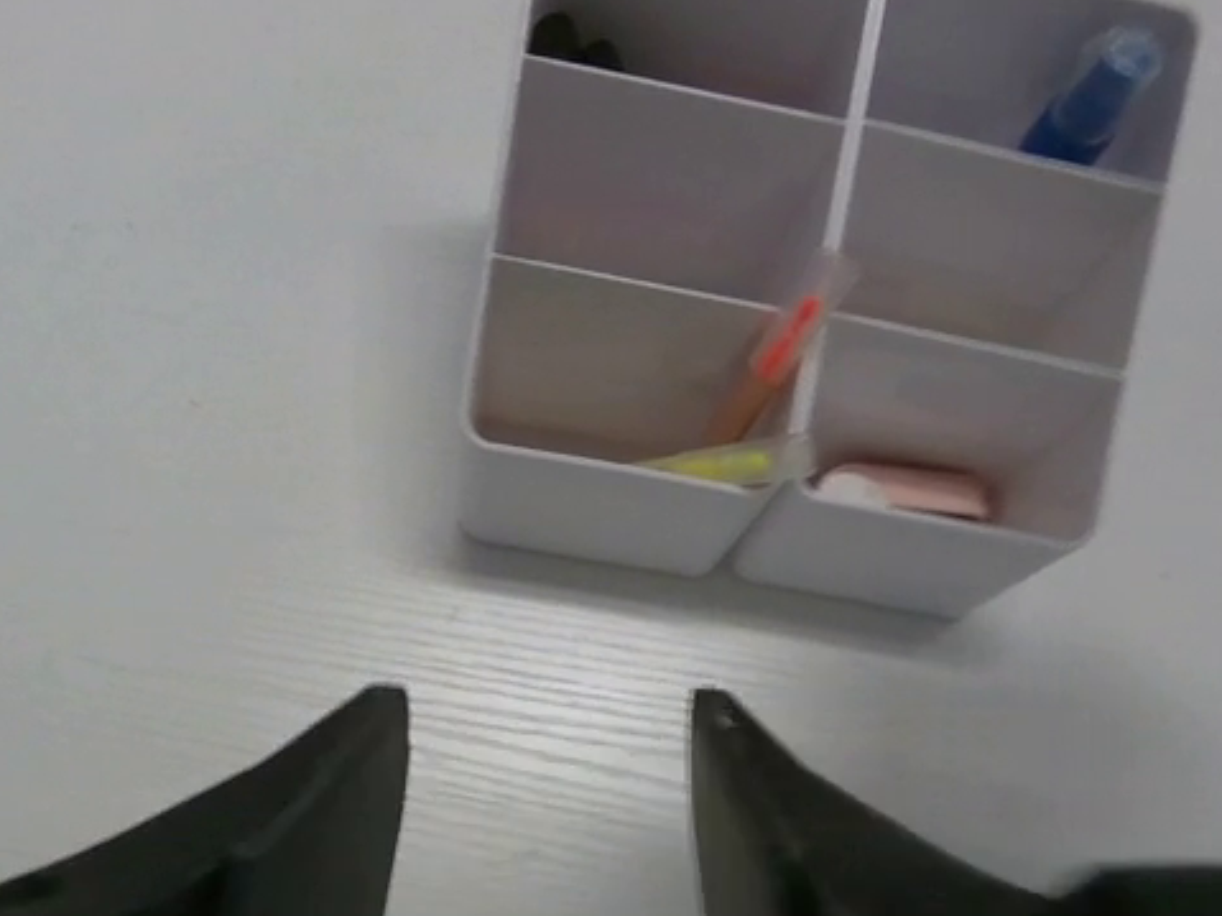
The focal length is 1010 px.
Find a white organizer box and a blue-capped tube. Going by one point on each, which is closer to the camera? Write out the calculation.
White organizer box: pixel (600, 516), depth ~ 31.2 cm
Blue-capped tube: pixel (1098, 90), depth ~ 28.3 cm
Compare the depths: 28.3 < 31.2
Answer: blue-capped tube
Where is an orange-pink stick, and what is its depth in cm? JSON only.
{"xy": [789, 358], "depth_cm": 28.1}
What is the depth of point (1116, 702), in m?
0.36
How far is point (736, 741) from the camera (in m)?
0.13
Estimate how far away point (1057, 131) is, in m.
0.30
